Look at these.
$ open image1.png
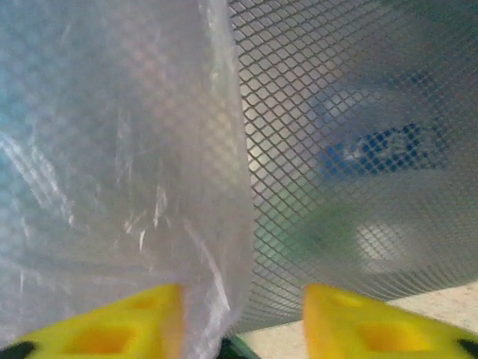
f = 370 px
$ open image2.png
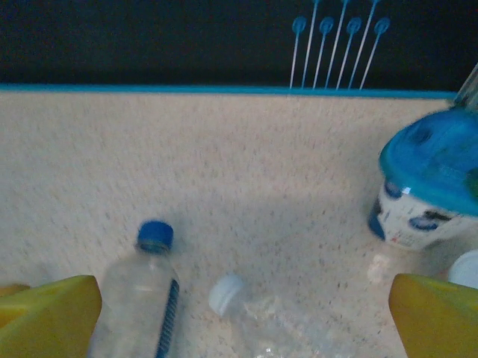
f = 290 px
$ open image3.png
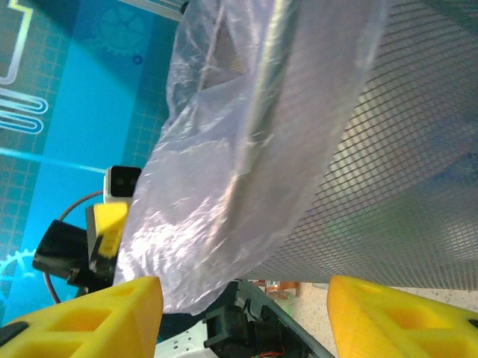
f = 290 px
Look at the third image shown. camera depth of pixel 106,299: 7.3 cm.
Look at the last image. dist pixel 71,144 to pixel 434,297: 82.3 cm.
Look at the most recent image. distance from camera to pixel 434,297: 30.8 cm.
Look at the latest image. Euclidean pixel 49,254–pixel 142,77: 59.1 cm.
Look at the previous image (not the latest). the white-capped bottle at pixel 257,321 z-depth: 24.3 cm.
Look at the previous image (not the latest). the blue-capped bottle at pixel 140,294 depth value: 25.7 cm.
